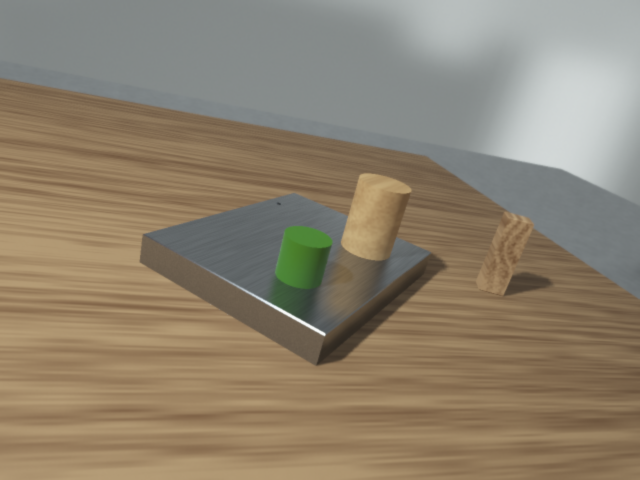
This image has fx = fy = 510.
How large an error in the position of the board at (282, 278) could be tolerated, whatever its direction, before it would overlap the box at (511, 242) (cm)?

4

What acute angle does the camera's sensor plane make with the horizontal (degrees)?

67

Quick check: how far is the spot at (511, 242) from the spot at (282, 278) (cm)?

18

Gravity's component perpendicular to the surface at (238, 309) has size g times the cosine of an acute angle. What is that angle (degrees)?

90

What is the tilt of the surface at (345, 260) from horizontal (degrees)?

0

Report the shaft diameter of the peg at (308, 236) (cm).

3

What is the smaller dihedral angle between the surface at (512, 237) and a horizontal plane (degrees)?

90

